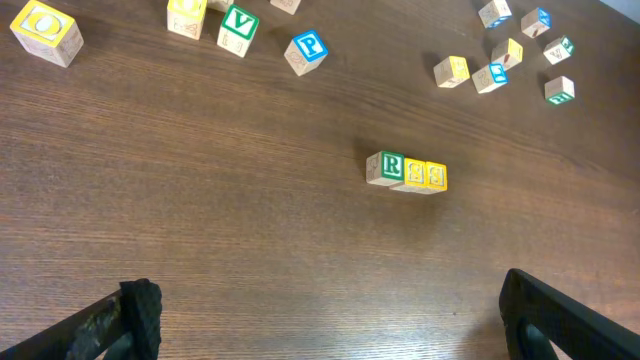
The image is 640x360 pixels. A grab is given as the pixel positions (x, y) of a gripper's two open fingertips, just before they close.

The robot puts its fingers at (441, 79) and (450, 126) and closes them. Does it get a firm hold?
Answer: No

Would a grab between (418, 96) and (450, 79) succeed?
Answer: No

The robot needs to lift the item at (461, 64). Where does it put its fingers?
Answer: [[442, 54], [453, 99]]

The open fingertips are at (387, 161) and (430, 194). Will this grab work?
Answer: No

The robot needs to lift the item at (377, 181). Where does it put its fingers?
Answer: [[397, 151], [400, 201]]

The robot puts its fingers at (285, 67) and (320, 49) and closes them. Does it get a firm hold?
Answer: Yes

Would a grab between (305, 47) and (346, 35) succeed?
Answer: No

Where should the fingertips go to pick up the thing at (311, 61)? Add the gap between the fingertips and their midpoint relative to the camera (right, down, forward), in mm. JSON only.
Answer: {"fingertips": [[284, 72], [329, 58]], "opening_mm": 62, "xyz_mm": [-14, -128, 361]}

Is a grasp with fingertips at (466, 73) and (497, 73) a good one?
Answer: Yes

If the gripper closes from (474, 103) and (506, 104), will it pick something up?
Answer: No

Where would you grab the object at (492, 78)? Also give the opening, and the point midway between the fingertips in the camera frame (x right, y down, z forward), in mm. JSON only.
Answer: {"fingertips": [[470, 85], [502, 89]], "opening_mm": 72, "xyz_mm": [250, -139, 483]}

